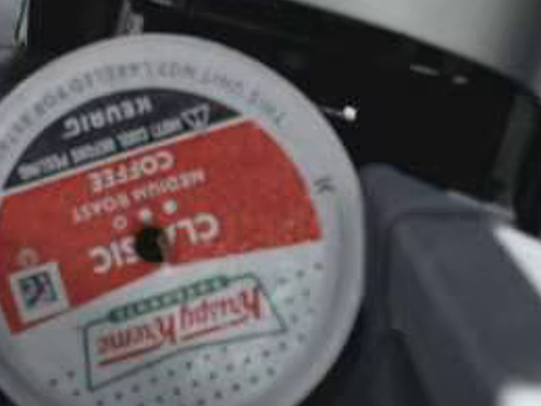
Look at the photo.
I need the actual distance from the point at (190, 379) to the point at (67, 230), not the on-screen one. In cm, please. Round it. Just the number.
2
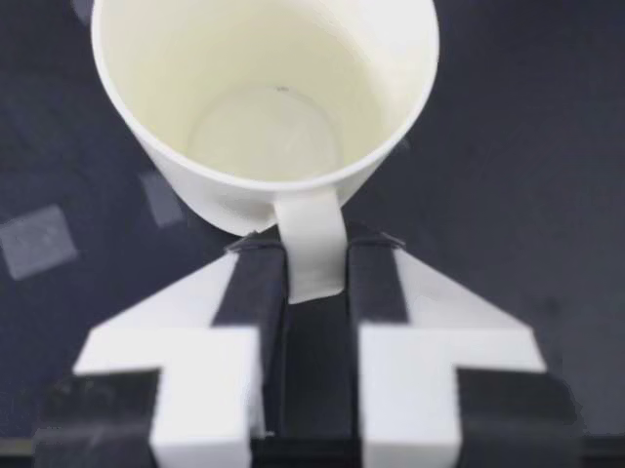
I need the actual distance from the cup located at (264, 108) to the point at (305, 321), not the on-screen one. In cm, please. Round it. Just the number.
7
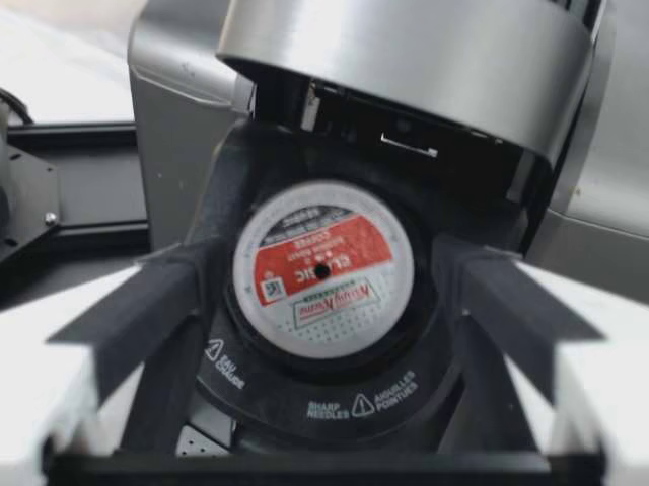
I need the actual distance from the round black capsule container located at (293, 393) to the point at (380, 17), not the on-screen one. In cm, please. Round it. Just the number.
10
